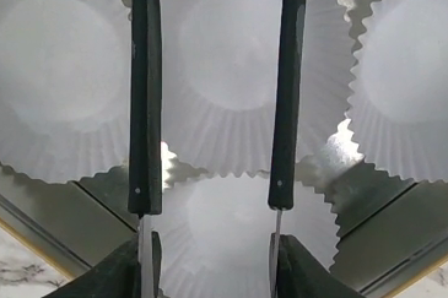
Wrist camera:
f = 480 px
Estimate the distance from the camera to the foil tray seen at (401, 227). [metres] Around 0.198 meters
How far do I need to slide sideways to line up with the foil tray seen at (401, 227)? [metres] Right: 0.075 meters
